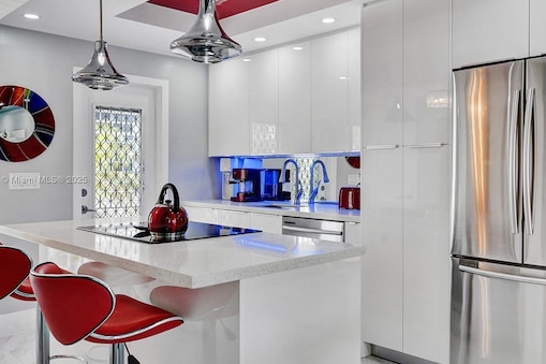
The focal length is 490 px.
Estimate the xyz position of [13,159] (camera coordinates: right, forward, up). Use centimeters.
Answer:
(-208, 400, 18)

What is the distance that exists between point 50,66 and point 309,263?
3277mm

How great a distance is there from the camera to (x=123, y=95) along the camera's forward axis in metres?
4.66

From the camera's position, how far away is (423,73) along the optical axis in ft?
9.76

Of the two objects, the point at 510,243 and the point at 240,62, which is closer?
the point at 510,243

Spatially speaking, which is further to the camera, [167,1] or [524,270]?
[167,1]

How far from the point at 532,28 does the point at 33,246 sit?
3.98m

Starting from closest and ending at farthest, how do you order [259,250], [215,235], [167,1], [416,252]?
[259,250] → [215,235] → [416,252] → [167,1]

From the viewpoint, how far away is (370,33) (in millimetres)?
3263

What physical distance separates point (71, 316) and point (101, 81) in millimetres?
1504

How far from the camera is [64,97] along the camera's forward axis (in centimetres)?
425

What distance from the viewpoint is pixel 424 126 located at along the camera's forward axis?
297cm

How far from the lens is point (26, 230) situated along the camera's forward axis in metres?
2.74

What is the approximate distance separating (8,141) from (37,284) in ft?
8.44

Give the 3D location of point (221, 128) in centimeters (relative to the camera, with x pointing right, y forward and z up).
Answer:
(-53, 502, 55)

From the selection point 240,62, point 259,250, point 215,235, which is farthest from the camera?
point 240,62

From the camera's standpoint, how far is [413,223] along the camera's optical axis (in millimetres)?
3035

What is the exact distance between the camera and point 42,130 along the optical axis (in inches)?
162

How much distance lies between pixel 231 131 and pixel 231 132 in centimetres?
1

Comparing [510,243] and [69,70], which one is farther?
[69,70]

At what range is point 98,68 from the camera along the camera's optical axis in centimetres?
276

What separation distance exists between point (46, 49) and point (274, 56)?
1923 millimetres

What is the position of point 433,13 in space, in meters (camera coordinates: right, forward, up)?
(0.98, 2.92, 1.02)
